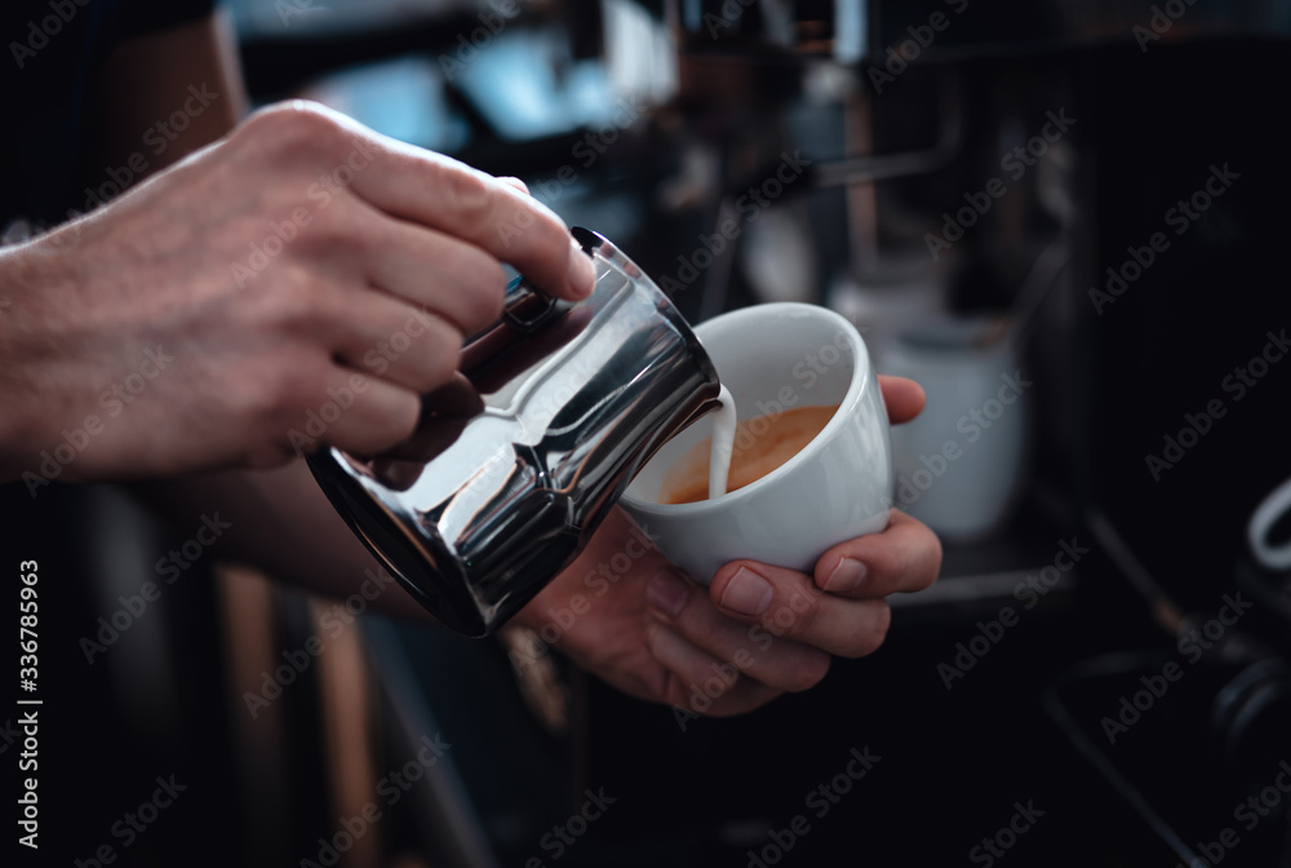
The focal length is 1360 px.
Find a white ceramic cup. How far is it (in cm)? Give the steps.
Location: (803, 481)
Opposite edges: (708, 581), (842, 318)
Span in pixels = √((842 - 708)² + (581 - 318)²) = 295 px
Real span ≈ 9.0 cm
Depth = focal length · real span / span in pixels = 1360 · 9.0 / 295 = 41.5 cm
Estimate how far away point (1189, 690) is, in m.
0.474
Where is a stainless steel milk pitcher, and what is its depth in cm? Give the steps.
Location: (526, 442)
Opposite edges: (394, 574), (669, 302)
Span in pixels = √((669 - 394)² + (574 - 302)²) = 387 px
Real span ≈ 10.4 cm
Depth = focal length · real span / span in pixels = 1360 · 10.4 / 387 = 36.5 cm
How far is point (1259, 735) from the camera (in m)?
0.432
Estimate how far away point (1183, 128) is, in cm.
48.7
